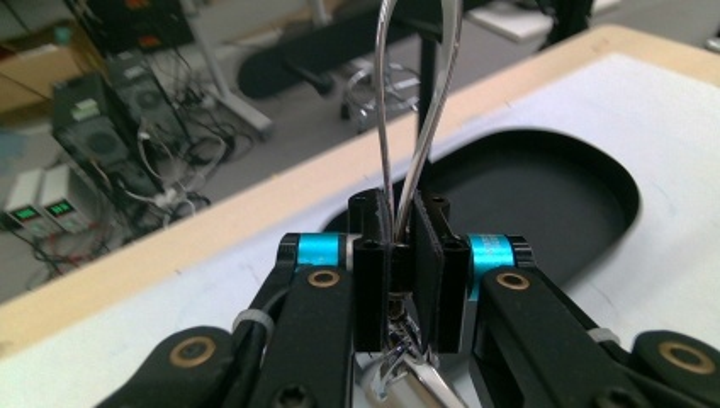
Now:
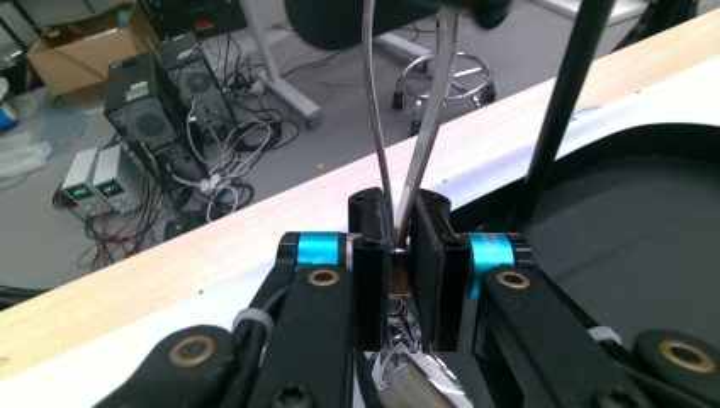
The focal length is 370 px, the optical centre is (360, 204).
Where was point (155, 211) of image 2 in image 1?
[110, 228]
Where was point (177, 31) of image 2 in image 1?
[121, 47]
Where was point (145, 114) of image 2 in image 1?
[95, 133]
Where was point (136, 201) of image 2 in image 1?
[88, 220]
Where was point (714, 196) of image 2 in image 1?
[544, 176]
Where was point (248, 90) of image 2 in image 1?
[199, 106]
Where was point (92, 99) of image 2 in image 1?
[29, 118]
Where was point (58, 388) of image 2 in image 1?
[66, 350]
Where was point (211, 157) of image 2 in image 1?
[165, 172]
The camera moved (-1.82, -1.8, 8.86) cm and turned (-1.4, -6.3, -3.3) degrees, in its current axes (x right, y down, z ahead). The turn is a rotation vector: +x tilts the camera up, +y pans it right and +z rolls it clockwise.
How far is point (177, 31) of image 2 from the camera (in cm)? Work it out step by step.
In image 1: (121, 47)
Lens distortion: small
Corrected for the turn = (121, 47) rotated by (1.4, 6.3, 3.3) degrees = (182, 34)
Shift in x = 182 - 177 = 5 px, too small to triangulate
Depth: about 220.0 cm
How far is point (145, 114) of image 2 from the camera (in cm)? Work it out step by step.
In image 1: (95, 133)
Lens distortion: small
Corrected for the turn = (95, 133) rotated by (1.4, 6.3, 3.3) degrees = (155, 116)
Shift in x = 155 - 145 = 10 px
Pixels from centre = 155 - 360 = -205 px
Depth = (focal length * move right - pixels from centre * move ahead) / shift = (370 * (-1.82) - (-205) * 8.86) / 10 = (-673.4 - (-1816.3)) / 10 = 1142.9 / 10 = 114.3 cm
